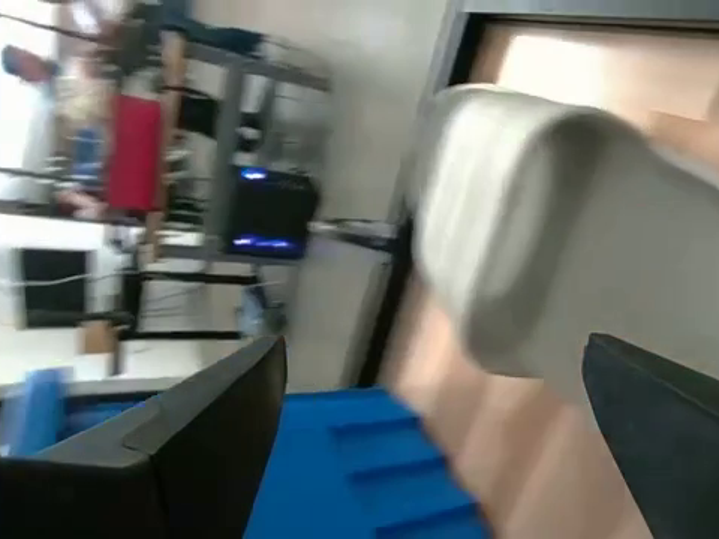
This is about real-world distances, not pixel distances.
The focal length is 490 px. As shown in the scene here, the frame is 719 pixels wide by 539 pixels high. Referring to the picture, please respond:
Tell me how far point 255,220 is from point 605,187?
8.484 feet

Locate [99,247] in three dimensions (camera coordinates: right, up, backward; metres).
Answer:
(-1.496, 0.126, -2.900)

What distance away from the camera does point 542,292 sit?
188mm

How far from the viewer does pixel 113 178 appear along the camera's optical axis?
2554 mm

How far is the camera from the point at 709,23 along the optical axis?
6.03 inches

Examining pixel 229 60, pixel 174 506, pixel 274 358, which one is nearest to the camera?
pixel 174 506

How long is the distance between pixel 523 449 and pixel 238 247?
8.565 ft

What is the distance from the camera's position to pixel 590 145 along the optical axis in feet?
0.564

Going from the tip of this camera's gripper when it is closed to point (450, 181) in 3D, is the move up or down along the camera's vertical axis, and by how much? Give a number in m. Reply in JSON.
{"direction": "up", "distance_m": 0.054}

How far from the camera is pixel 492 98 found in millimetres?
191

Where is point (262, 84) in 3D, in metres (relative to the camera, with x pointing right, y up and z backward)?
(-0.563, 1.090, -2.895)

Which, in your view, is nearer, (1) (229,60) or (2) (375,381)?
(2) (375,381)

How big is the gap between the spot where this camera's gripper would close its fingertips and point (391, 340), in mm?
212

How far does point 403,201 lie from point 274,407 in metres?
0.215

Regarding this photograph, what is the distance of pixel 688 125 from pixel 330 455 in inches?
8.34

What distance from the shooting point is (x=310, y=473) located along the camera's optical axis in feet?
0.761

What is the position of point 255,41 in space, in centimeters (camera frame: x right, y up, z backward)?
(-60.7, 134.5, -289.1)

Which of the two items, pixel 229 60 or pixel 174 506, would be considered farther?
pixel 229 60

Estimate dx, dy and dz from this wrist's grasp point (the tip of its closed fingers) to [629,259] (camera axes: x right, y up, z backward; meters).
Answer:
(0.079, 0.022, -0.060)

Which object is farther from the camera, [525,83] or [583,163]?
[525,83]

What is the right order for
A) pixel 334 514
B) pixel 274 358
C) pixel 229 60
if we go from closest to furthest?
pixel 274 358 < pixel 334 514 < pixel 229 60

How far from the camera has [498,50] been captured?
0.251m

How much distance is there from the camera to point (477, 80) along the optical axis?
0.263m

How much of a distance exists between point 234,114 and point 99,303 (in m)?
1.310

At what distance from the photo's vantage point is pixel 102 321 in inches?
109.78

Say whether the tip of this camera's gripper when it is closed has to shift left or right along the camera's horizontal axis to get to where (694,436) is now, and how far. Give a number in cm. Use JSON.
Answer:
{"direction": "right", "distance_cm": 3.2}

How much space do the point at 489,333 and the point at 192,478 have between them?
0.443ft
